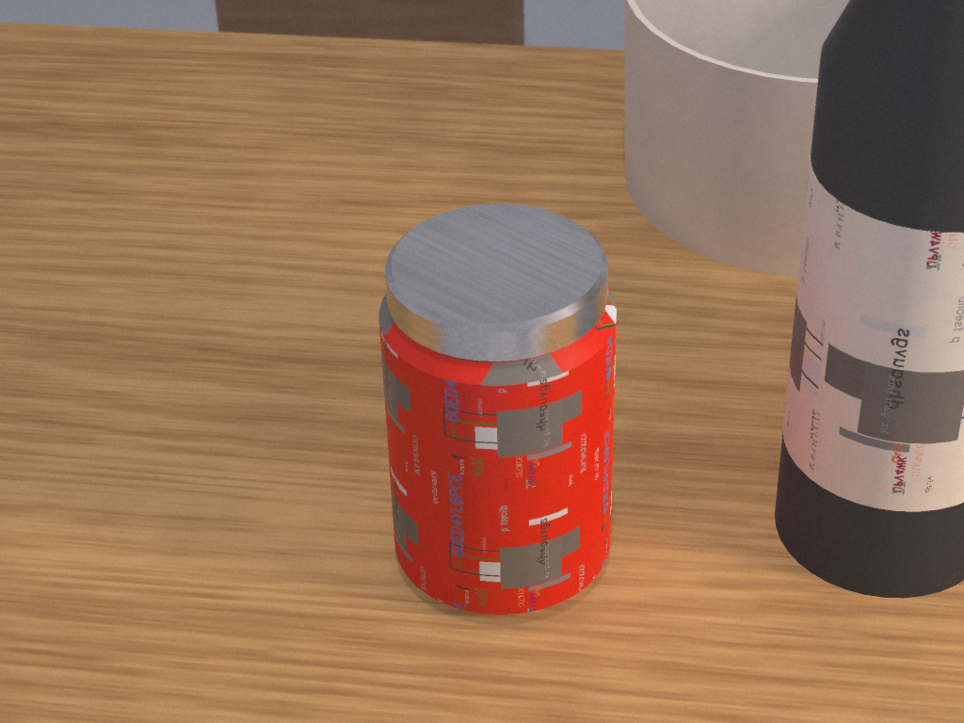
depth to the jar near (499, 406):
56.4 centimeters.
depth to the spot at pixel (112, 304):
77.7 centimeters.
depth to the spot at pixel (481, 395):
56.2 centimeters.
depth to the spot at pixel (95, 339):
75.8 centimeters.
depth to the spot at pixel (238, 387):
73.0 centimeters.
